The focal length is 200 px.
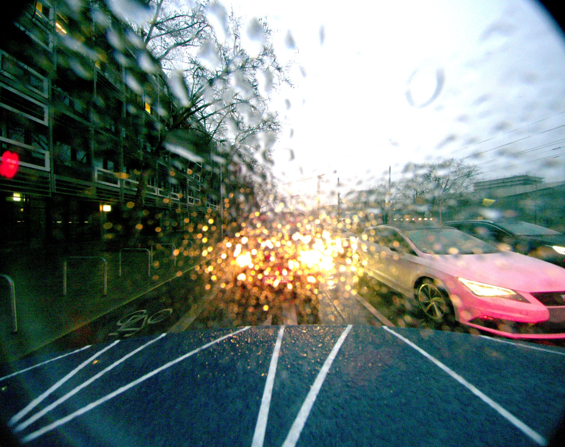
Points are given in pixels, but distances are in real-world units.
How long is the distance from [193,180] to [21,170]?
20851mm

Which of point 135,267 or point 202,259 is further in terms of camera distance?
point 202,259

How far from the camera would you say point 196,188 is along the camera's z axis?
1246 inches

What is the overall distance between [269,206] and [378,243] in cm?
5140

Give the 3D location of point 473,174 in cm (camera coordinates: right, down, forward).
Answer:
(5415, -1466, 5642)

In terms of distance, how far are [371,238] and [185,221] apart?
31016mm

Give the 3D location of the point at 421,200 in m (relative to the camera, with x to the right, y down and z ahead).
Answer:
(38.25, -7.12, 55.15)

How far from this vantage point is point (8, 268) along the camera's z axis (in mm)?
7277

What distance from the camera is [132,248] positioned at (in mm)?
11042

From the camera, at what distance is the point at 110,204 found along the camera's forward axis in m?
17.0

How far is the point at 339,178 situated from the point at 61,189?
35.8 meters

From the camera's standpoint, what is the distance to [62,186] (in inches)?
496

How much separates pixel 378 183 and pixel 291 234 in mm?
74297

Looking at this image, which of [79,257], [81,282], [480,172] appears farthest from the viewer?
[480,172]

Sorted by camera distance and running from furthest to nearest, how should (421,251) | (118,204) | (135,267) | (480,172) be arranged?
(480,172), (118,204), (135,267), (421,251)

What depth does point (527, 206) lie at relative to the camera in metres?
33.2

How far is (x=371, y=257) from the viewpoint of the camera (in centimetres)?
472

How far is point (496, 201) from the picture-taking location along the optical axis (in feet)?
126

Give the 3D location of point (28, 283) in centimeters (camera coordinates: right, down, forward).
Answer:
(-724, 164, 563)

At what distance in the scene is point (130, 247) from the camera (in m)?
10.9

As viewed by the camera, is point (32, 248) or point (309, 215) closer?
point (32, 248)

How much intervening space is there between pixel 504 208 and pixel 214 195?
55550mm

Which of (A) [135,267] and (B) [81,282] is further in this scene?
(A) [135,267]
